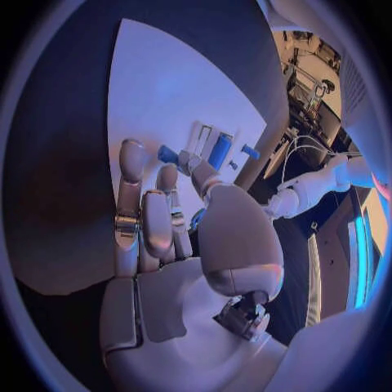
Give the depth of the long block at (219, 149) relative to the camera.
Maybe 6.7 in.
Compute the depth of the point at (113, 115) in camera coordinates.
I'd estimate 3.0 in.
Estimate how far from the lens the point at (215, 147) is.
Roughly 6.8 in.
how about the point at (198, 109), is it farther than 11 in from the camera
No.
